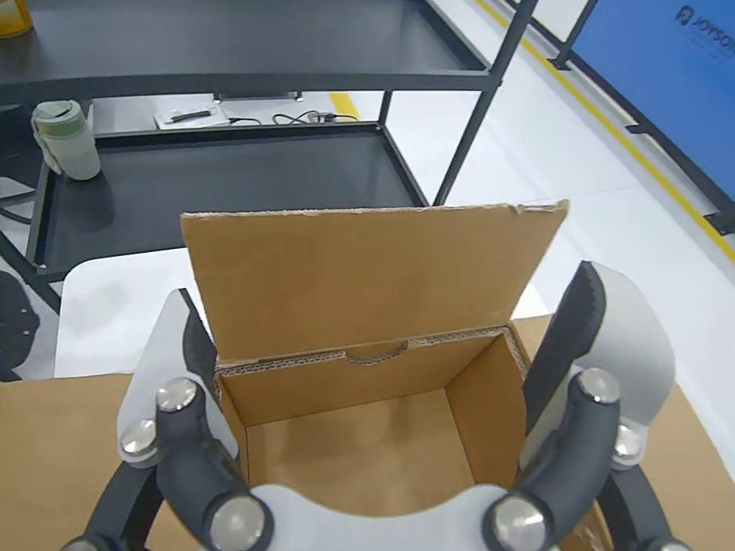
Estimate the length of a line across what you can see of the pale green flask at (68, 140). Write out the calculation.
Actual span ≈ 9.6 cm
Opposite edges: (40, 147), (93, 134)
Span in pixels = √((93 − 40)² + (147 − 134)²) = 55 px
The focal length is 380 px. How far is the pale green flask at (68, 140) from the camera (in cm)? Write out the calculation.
Distance = focal length × actual span / span in pixels = 380 × 9.6 / 55 = 66.3 cm
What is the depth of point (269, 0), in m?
0.60
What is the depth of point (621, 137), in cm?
214.6
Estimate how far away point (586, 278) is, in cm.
9.0
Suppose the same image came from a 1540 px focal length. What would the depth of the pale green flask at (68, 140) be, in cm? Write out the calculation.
Distance = focal length × actual span / span in pixels = 1540 × 9.6 / 55 = 268.8 cm
